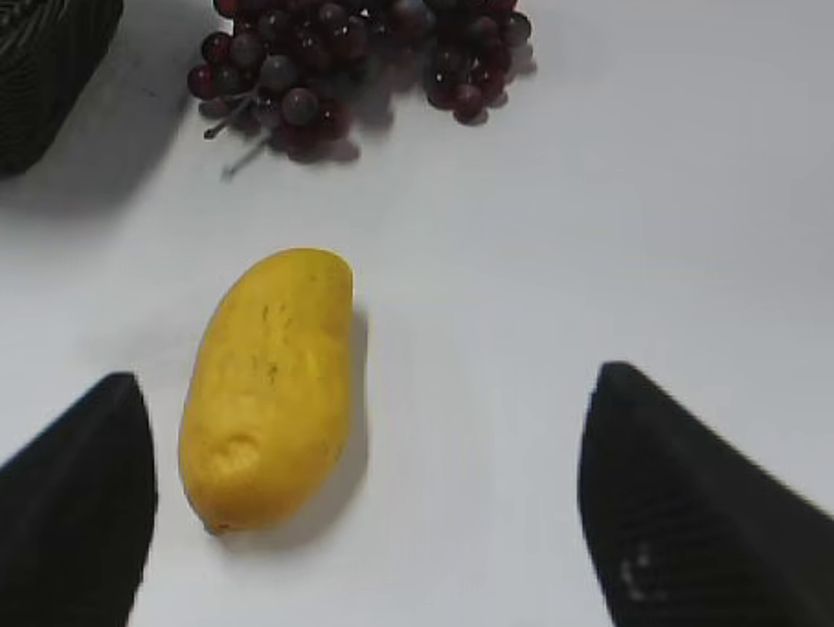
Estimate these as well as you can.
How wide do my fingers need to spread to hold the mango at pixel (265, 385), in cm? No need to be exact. Approx. 6 centimeters.
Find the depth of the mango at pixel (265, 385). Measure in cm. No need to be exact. Approx. 32 centimeters.
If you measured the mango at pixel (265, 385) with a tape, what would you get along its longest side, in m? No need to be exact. Approx. 0.11 meters.
